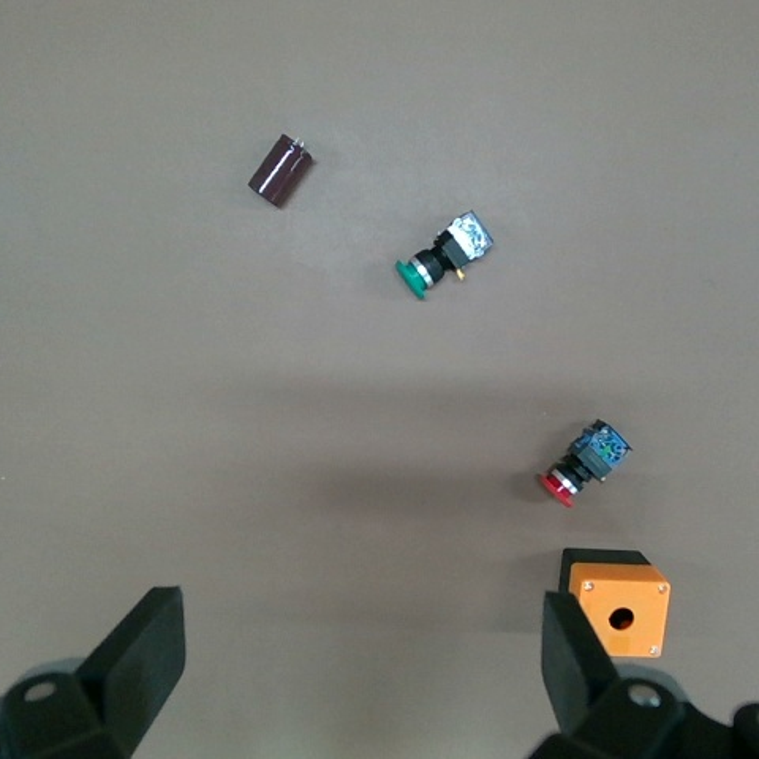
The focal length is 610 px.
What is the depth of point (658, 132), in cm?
51.1
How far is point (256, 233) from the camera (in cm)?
52.3
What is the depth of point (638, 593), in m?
0.518
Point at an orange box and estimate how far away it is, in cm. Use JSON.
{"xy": [623, 596], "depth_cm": 51.9}
